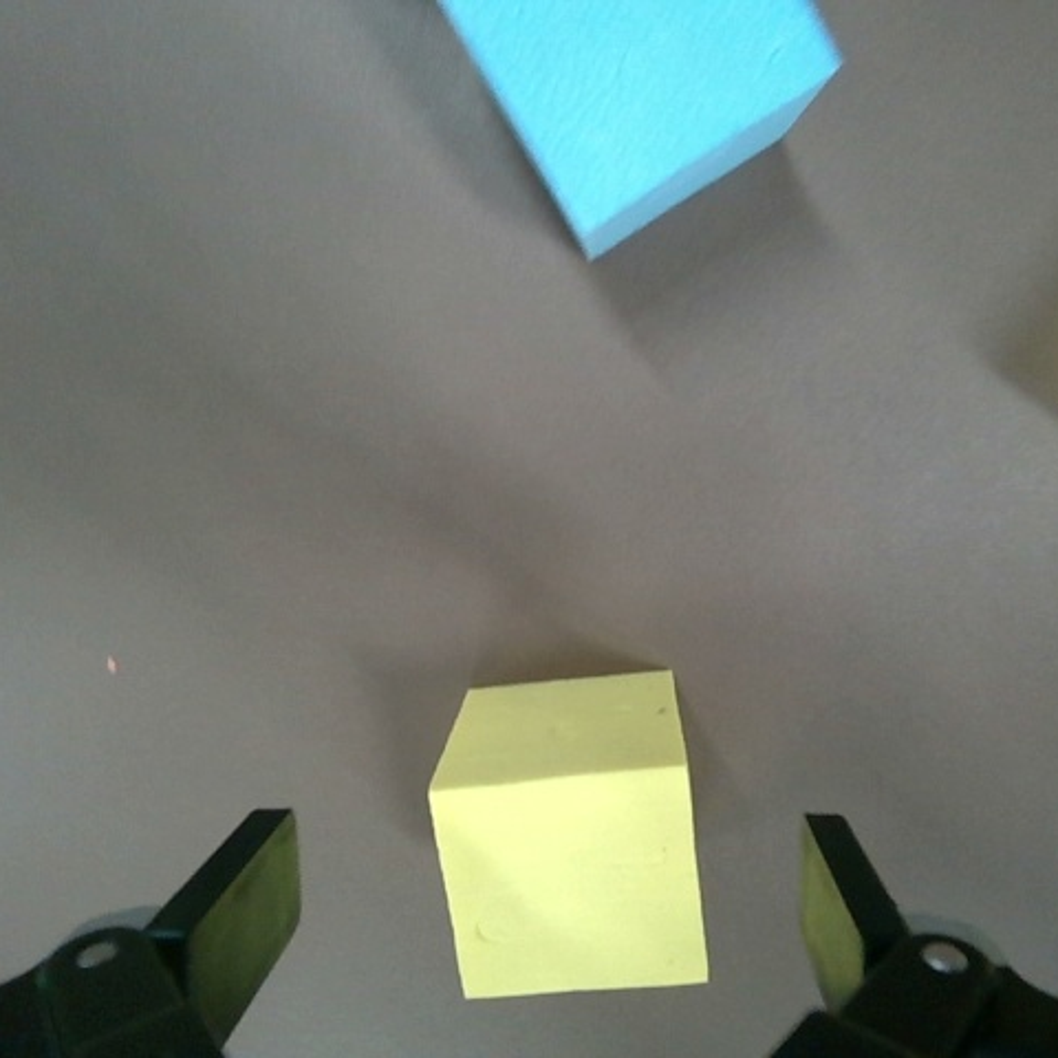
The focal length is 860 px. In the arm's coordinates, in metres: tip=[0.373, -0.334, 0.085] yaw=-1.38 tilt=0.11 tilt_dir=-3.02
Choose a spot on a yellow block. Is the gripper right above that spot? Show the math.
Yellow block: pixel (558, 792)
Spot straight below the gripper: (562, 749)
Offset right in the image: about 0.000 m
Offset up in the image: about -0.006 m
Image right, in the arm's axes = (cos(yaw), sin(yaw)) = (cos(-1.38), sin(-1.38)) = (0.190, -0.982)
Image up, in the arm's axes = (-sin(yaw), cos(yaw)) = (0.982, 0.190)
Move = offset right * image right + offset up * image up = 0.000 * (0.190, -0.982) + (-0.006) * (0.982, 0.190) = (-0.006, -0.001) m
Goal = tip + move = (0.373, -0.334) + (-0.006, -0.001) = (0.367, -0.335) m
Length of the move = sqrt((-0.006)^2 + (-0.001)^2) = 0.006 m
Lined up (within 0.02 m)? 0.006 < 0.02, so yes
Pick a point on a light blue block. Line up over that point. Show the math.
Light blue block: pixel (631, 100)
Spot straight below the gripper: (562, 749)
Offset right in the image: about 0.018 m
Offset up in the image: about 0.144 m
Image right, in the arm's axes = (cos(yaw), sin(yaw)) = (cos(-1.38), sin(-1.38)) = (0.190, -0.982)
Image up, in the arm's axes = (-sin(yaw), cos(yaw)) = (0.982, 0.190)
Move = offset right * image right + offset up * image up = 0.018 * (0.190, -0.982) + 0.144 * (0.982, 0.190) = (0.145, 0.010) m
Goal = tip + move = (0.373, -0.334) + (0.145, 0.010) = (0.518, -0.324) m
Length of the move = sqrt(0.145^2 + 0.010^2) = 0.145 m
Lined up before the move (within 0.02 m)? 0.145 >= 0.02, so no
